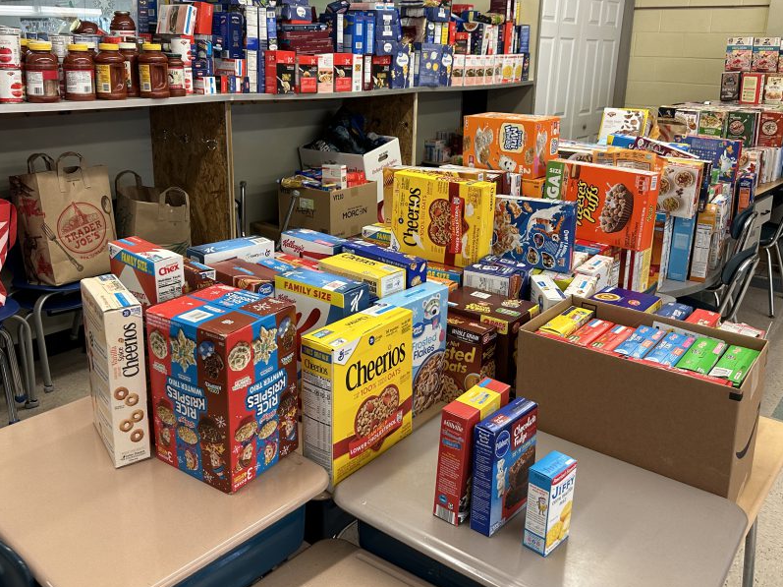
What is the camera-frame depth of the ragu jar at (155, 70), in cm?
307.2
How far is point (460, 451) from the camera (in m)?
1.322
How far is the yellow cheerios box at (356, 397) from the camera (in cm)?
146.8
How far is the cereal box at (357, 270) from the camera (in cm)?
172.1
